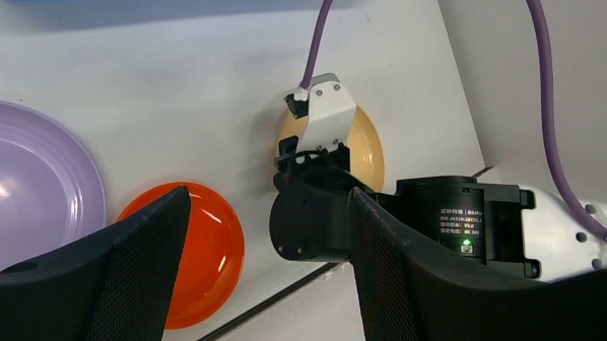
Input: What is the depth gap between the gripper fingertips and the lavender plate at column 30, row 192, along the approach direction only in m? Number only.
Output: 0.11
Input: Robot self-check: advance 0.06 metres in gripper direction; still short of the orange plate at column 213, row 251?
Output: yes
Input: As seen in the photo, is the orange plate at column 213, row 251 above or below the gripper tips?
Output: below
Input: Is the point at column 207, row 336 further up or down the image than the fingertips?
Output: down
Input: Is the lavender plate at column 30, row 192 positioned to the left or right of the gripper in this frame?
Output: left
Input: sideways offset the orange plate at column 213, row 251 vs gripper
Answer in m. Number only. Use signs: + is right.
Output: -0.07
